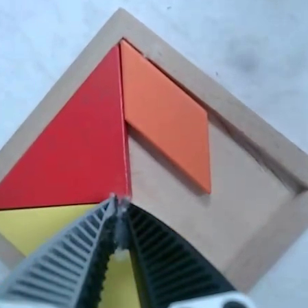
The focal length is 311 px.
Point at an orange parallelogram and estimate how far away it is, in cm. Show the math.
Pixel: (167, 114)
Opposite edges: (146, 138), (186, 94)
Size in pixels = sqrt((186 - 146)^2 + (138 - 94)^2) = 59 px
Actual size ≈ 2.3 cm
Distance = focal length * actual size / size in pixels = 311 * 2.3 / 59 = 12.1 cm
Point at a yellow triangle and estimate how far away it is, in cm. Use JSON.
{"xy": [41, 225], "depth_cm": 12.8}
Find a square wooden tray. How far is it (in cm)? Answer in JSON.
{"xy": [301, 187], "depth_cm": 12.3}
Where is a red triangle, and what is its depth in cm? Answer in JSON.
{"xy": [75, 154], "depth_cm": 12.7}
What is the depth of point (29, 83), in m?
0.136
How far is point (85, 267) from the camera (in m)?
0.094
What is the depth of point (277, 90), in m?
0.126
